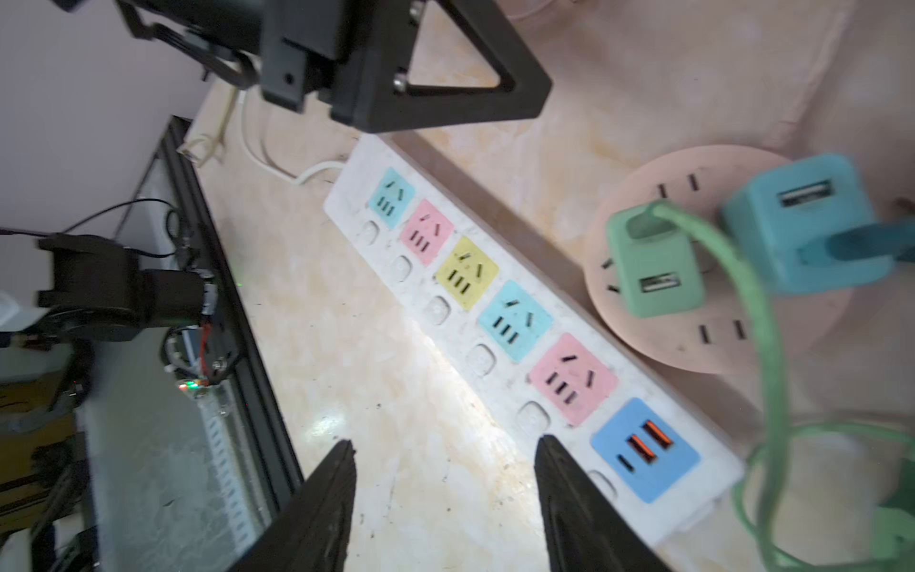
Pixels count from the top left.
Project the centers of the green plug at column 652, row 266 and the blue plug at column 801, row 238 onto the image's horizontal axis. Which end of the resulting interval, left or right, comes from the green plug at column 652, row 266?
A. right
B. left
Answer: B
If each object's y is its pixel distance from the top edge of the image, which is nearer zero, the blue plug at column 801, row 238 or the round pink socket hub?
A. the blue plug
B. the round pink socket hub
Answer: A
When shrinking the frame from the left edge only, which survives the crop longest, the green plug at column 652, row 266 or the blue plug at column 801, row 238?
A. the green plug
B. the blue plug
Answer: B
Swiping the round pink socket hub away from the gripper: left or right, from the camera's view?
A. left
B. right
Answer: B
